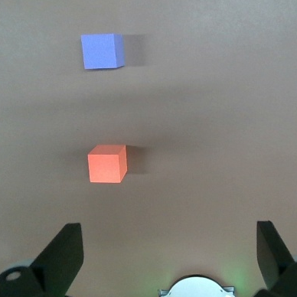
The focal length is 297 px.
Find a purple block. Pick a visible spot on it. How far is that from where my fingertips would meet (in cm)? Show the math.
Where the fingertips would meet: pixel (169, 226), depth ≈ 16.4 cm
Purple block: pixel (102, 50), depth ≈ 52.5 cm
Forward = object depth - fingertip depth = 52.5 - 16.4 = 36.1 cm
Right of the fingertips ≈ -14.4 cm
Down from the fingertips ≈ -18.1 cm
Total distance = √(forward² + right² + down²) = √(36.1² + (-14.4)² + (-18.1)²) = 42.9 cm
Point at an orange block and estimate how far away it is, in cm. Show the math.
Pixel: (107, 164)
Edges: (88, 164), (127, 164)
Size in pixels = 127 - 88 = 39 px
Actual size ≈ 7.8 cm
Distance from the camera = focal length × actual size / size in pixels = 297 × 7.8 / 39 = 59.4 cm
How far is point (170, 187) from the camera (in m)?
0.661
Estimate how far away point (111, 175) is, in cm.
59.1
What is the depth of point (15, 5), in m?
0.571
